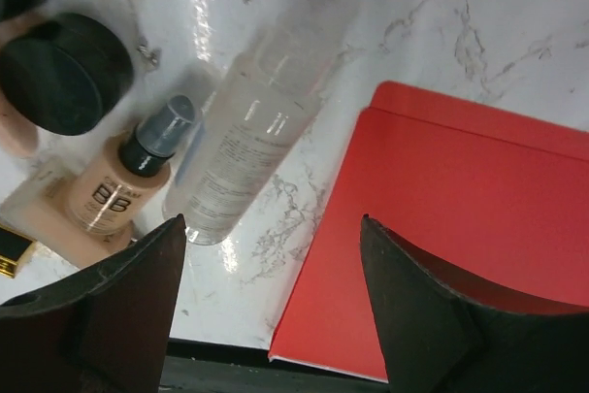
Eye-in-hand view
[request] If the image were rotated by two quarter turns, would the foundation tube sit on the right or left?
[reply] right
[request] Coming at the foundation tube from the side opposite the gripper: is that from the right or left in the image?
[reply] left
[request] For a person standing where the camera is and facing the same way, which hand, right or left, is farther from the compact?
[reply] right
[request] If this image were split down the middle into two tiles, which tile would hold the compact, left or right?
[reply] left
